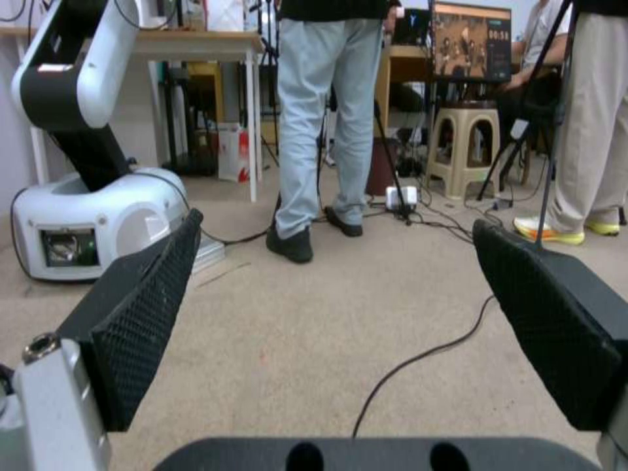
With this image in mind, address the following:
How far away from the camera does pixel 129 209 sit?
3.371 ft

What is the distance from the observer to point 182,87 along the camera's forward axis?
8.847 ft

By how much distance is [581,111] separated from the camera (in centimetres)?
120.8

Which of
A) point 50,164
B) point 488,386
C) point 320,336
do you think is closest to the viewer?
point 488,386

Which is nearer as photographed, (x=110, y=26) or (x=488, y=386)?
(x=488, y=386)

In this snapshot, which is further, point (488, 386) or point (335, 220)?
point (335, 220)

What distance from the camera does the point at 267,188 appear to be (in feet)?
7.007

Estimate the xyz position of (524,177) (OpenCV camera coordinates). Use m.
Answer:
(1.520, -0.315, 2.281)

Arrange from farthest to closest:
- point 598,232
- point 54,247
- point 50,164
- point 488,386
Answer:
point 50,164
point 598,232
point 54,247
point 488,386

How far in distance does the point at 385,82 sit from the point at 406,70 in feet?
1.372

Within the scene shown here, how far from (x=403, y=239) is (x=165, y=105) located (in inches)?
82.89

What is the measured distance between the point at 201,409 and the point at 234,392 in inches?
2.74

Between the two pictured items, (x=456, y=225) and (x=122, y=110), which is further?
(x=122, y=110)

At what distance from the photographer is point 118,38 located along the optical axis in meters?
1.019

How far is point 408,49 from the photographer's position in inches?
82.05

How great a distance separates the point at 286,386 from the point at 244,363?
124mm

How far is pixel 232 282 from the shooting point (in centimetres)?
107.1

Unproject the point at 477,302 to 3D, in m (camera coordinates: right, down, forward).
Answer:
(0.501, 0.154, 0.972)

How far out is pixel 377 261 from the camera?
121.1 cm

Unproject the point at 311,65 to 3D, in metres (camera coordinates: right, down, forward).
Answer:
(-0.013, -0.455, 1.129)

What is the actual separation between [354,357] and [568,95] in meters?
1.213

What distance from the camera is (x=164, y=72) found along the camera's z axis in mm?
2492

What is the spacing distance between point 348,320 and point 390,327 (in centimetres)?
11.3
